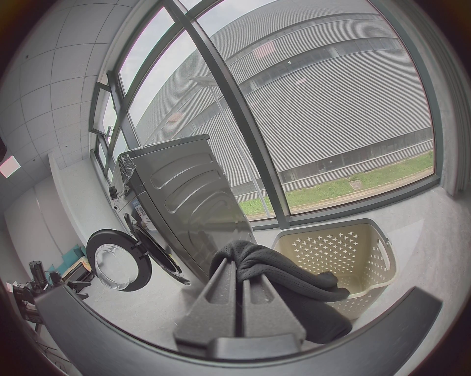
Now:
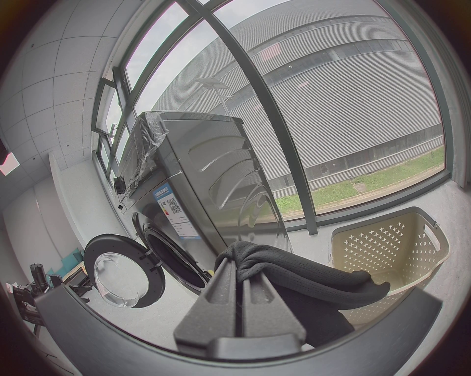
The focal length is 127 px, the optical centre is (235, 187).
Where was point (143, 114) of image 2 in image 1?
[120, 155]
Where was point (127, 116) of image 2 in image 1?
[122, 120]
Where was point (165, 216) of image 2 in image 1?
[140, 216]
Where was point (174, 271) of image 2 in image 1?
[157, 259]
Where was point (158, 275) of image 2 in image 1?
[145, 262]
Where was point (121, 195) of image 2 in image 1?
[115, 200]
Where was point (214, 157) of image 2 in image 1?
[171, 176]
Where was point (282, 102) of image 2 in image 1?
[256, 111]
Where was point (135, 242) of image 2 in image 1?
[127, 235]
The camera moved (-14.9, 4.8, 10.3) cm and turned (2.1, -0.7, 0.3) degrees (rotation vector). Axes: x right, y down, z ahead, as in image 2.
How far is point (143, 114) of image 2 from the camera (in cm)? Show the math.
Same point in image 1: (120, 155)
Lens distortion: too large to triangulate
Depth ~ 16.5 cm
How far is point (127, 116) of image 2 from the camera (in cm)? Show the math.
Same point in image 1: (122, 120)
Lens distortion: too large to triangulate
Depth ~ 123.3 cm
